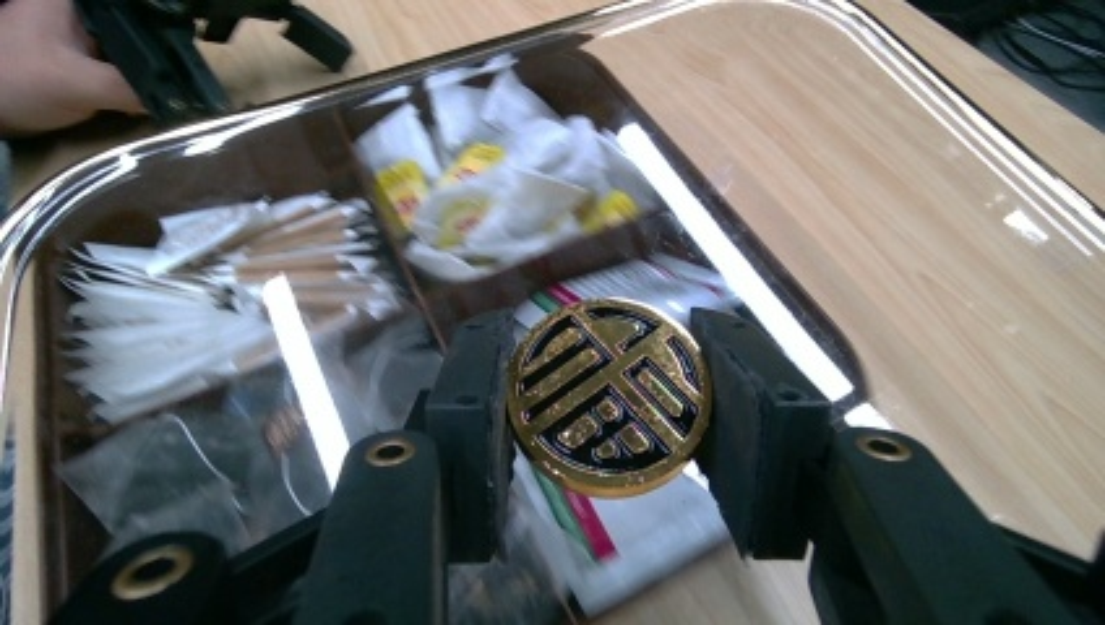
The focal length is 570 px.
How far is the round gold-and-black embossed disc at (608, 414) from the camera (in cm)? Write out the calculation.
Real size ≈ 3.2 cm
Opposite edges: (608, 300), (608, 496)
Size in pixels = 496 − 300 = 196 px
Depth = focal length × real size ÷ size in pixels = 570 × 3.2 ÷ 196 = 9.3 cm
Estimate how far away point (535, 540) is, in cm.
17.1
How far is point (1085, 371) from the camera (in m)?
0.263
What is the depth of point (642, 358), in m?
0.090
